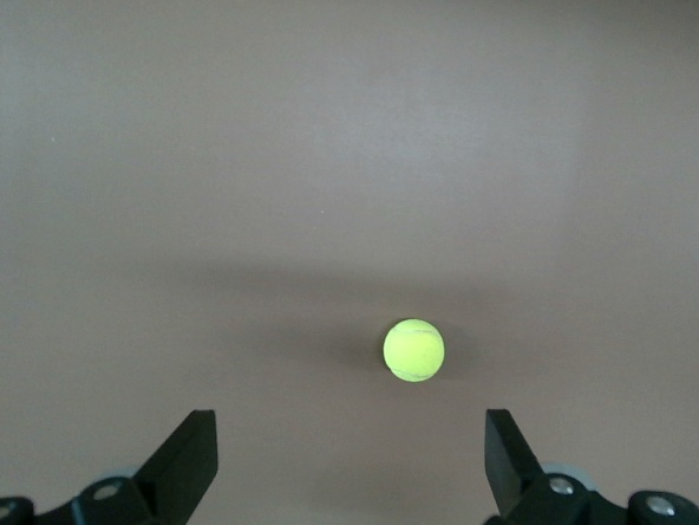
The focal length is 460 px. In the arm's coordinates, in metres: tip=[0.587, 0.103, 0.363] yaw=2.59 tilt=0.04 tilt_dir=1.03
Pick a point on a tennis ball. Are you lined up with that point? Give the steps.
Tennis ball: pixel (413, 350)
Spot straight below the gripper: (372, 264)
Offset right in the image ≈ 0.043 m
Offset up in the image ≈ -0.083 m
Image right, in the arm's axes = (cos(yaw), sin(yaw)) = (cos(2.59), sin(2.59)) = (-0.852, 0.524)
Image up, in the arm's axes = (-sin(yaw), cos(yaw)) = (-0.524, -0.852)
Move = offset right · image right + offset up · image up = 0.043 · (-0.852, 0.524) + (-0.083) · (-0.524, -0.852) = (0.007, 0.093) m
Goal = tip + move = (0.587, 0.103) + (0.007, 0.093) = (0.594, 0.196) m
Length of the move = √(0.007² + 0.093²) = 0.093 m
Lined up (within 0.02 m)? 0.093 ≥ 0.02, so no
